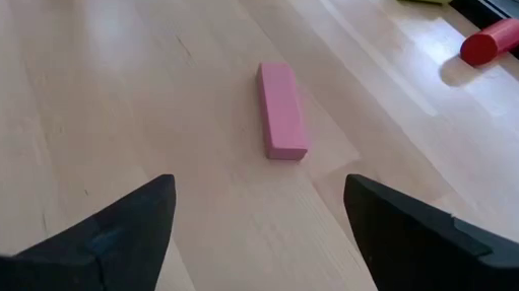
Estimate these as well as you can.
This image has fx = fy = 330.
### Along the approach direction, how far is the pink bar block past the fingertips?
[A] 65mm
[B] 120mm
[B]

### Is the robot's tool lined up with the pink bar block, allowing 10mm of error?
[A] No
[B] Yes
[A]

